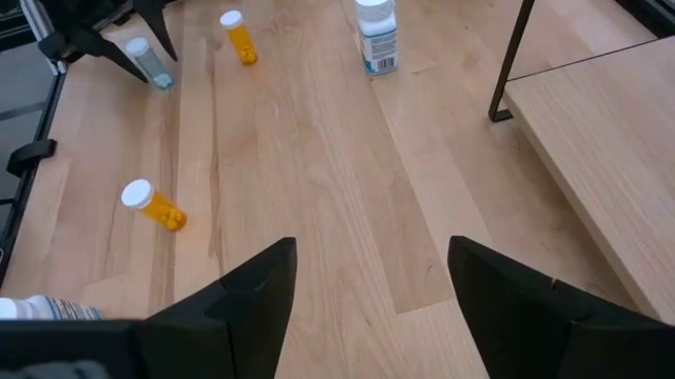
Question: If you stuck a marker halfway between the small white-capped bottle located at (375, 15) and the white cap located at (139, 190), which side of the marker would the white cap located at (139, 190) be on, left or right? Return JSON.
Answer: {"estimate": "left"}

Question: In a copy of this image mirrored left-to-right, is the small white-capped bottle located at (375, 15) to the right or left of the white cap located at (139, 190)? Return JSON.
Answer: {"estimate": "left"}

